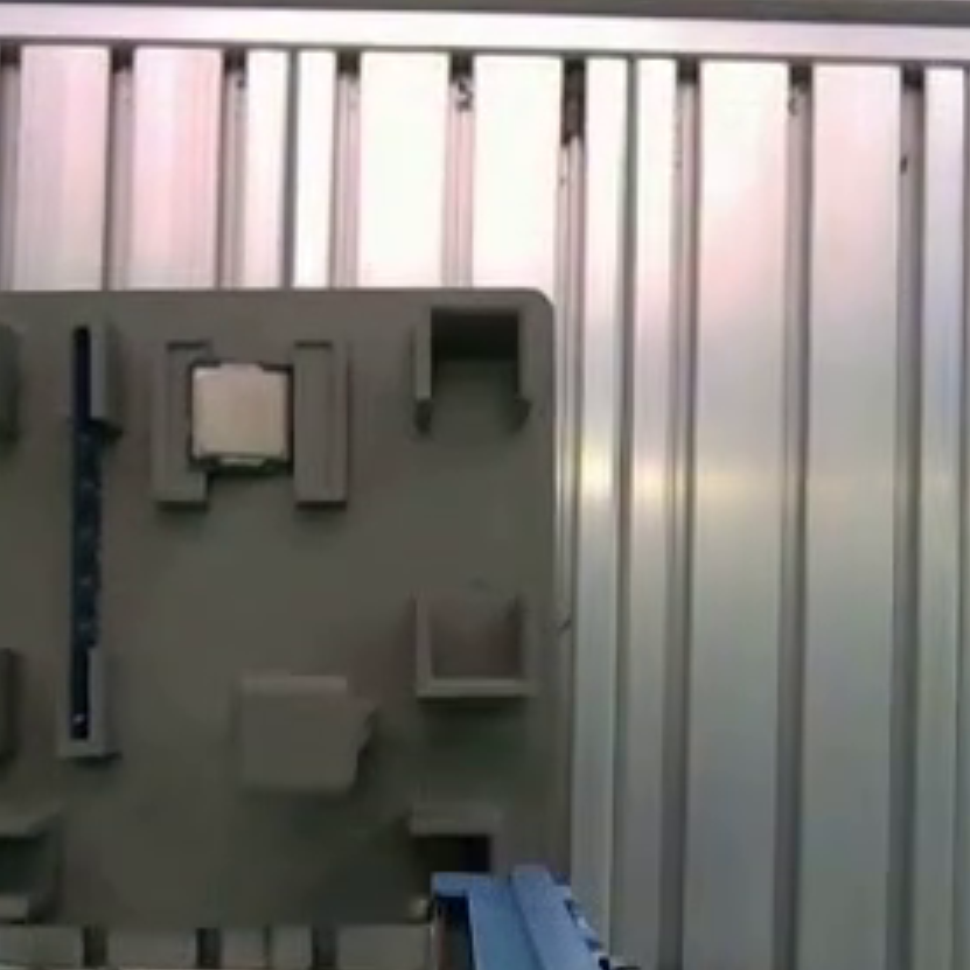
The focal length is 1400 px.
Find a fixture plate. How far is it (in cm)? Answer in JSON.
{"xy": [250, 562], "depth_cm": 47.5}
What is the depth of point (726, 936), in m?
0.483
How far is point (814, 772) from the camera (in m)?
0.484
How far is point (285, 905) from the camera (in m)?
0.473
